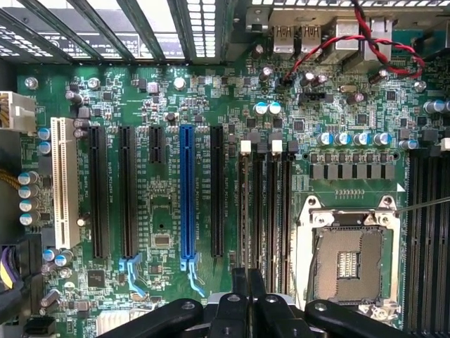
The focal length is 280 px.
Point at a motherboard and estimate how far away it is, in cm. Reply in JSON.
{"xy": [161, 91], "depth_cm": 19.1}
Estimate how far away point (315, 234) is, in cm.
20.0
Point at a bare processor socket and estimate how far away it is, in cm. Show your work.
Location: (346, 263)
Edges: (297, 251), (398, 251)
Apparent size = 398 − 297 = 101 px
Real size ≈ 7.6 cm
Depth = focal length × real size / apparent size = 280 × 7.6 / 101 = 21.1 cm
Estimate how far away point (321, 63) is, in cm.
19.1
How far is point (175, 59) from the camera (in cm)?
18.3
